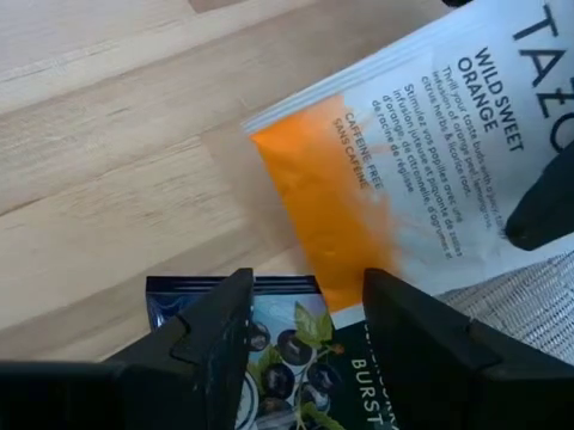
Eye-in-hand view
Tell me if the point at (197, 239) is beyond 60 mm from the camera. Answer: Yes.
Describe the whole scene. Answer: Two tea sachets lie on a light wooden surface, one white and orange with Tazo Wild Sweet Orange printed on it, and one dark with pictures of berries and leaves. Black gripper fingers reach in from the bottom of the view, close to the dark sachet. Some grey woven-looking material shows at the right, and another dark object partly covers the white sachet there.
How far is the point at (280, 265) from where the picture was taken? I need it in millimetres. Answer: 120 mm.
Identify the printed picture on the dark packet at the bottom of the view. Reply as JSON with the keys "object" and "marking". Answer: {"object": "dark packet", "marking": "dark berries with green leaves"}
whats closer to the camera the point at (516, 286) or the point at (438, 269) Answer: The point at (438, 269).
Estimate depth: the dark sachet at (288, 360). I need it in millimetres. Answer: 108 mm.
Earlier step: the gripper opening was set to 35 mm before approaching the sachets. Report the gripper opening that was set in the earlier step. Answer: The gripper opening was set to 35 mm.
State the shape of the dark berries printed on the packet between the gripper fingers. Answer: Round
